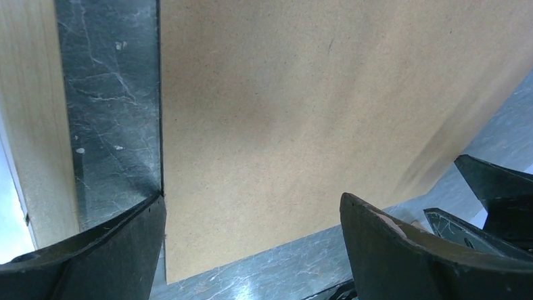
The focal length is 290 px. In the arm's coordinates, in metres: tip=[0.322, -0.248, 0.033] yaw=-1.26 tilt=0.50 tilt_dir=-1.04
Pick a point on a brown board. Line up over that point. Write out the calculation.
Brown board: pixel (331, 96)
Going straight down, the gripper lands at: (236, 174)
Error right in the image ~ 0.056 m
Error up in the image ~ 0.034 m
Image right, in the arm's axes = (cos(yaw), sin(yaw)) = (cos(-1.26), sin(-1.26)) = (0.306, -0.952)
Image up, in the arm's axes = (-sin(yaw), cos(yaw)) = (0.952, 0.306)
Move = error right * image right + error up * image up = 0.056 * (0.306, -0.952) + 0.034 * (0.952, 0.306) = (0.050, -0.043) m
Goal = tip + move = (0.322, -0.248) + (0.050, -0.043) = (0.372, -0.291) m
Distance to move = sqrt(0.050**2 + (-0.043)**2) = 0.066 m
Lined up to begin with (within 0.02 m)? 0.066 >= 0.02, so no
